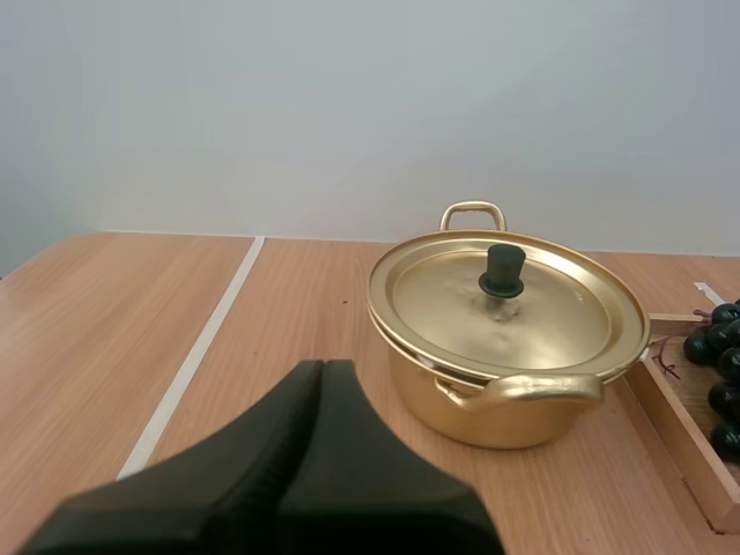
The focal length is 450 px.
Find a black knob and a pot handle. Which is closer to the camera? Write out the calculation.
Black knob: at (500, 282), depth ≈ 27.8 cm
Pot handle: at (579, 390), depth ≈ 19.3 cm
Comparison: 19.3 < 27.8
Answer: pot handle
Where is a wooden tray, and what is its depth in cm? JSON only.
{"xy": [674, 404], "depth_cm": 27.4}
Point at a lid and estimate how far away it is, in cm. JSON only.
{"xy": [487, 303], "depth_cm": 27.2}
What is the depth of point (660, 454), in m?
0.272
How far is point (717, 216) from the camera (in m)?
0.470
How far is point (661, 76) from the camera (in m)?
0.401
